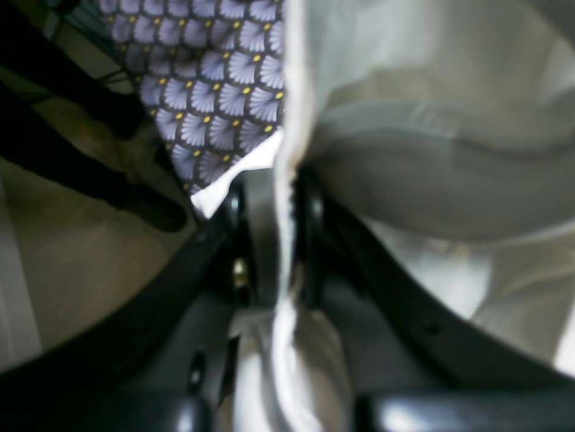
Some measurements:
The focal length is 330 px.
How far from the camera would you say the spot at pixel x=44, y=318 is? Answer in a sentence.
From where the picture was taken, the spot at pixel x=44, y=318 is about 1.244 meters away.
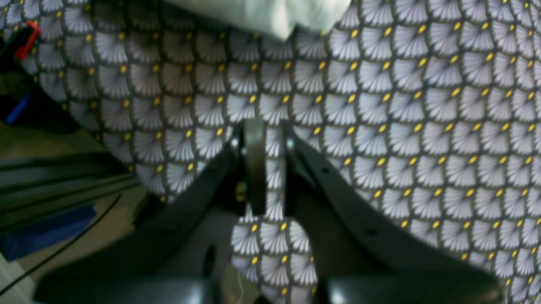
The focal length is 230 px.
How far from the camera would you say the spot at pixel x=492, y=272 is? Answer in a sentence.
From where the picture was taken, the spot at pixel x=492, y=272 is about 0.208 meters away.
